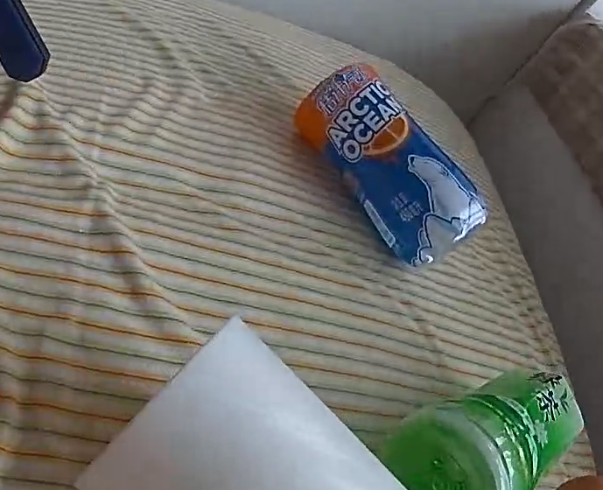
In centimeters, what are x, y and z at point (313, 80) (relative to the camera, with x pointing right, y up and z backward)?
(1.3, 13.3, -42.3)

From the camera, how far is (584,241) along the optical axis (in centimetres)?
50.4

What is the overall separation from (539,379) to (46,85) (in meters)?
0.306

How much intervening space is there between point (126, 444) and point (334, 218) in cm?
22.3

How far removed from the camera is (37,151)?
0.238 meters

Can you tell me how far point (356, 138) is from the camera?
31.3cm

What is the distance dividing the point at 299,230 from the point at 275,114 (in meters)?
0.100

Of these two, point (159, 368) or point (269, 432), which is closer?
point (269, 432)

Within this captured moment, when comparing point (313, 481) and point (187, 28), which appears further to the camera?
point (187, 28)

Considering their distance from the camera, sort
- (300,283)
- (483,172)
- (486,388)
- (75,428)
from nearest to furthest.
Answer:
(75,428)
(486,388)
(300,283)
(483,172)

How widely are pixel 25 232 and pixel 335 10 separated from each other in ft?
1.476

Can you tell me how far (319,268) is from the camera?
0.288 m

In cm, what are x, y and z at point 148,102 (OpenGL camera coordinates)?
(-8.5, 8.6, -29.9)

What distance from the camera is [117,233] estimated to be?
0.737 feet

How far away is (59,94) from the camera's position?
269 mm

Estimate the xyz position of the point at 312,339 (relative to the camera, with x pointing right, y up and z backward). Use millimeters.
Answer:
(6, -45, -255)

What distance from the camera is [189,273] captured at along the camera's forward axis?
23.9cm

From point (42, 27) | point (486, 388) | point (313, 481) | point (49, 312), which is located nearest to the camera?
point (313, 481)

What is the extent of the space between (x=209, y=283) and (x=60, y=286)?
0.068 metres

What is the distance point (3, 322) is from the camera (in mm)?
176

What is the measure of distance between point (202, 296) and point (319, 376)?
65 millimetres

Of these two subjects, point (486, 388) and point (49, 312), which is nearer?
point (49, 312)

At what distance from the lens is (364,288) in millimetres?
299
